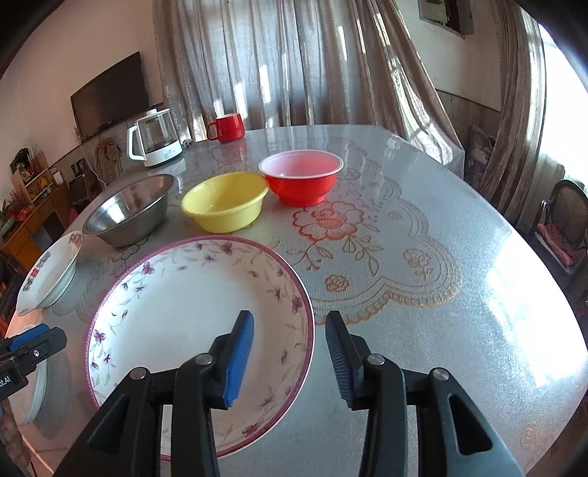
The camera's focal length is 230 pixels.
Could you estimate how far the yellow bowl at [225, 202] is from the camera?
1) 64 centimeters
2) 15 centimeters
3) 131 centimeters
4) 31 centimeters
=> 4
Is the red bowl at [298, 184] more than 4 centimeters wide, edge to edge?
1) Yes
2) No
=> 1
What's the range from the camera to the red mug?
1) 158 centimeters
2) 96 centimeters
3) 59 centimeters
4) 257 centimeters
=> 3
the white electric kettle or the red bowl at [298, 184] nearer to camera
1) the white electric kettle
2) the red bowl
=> 2
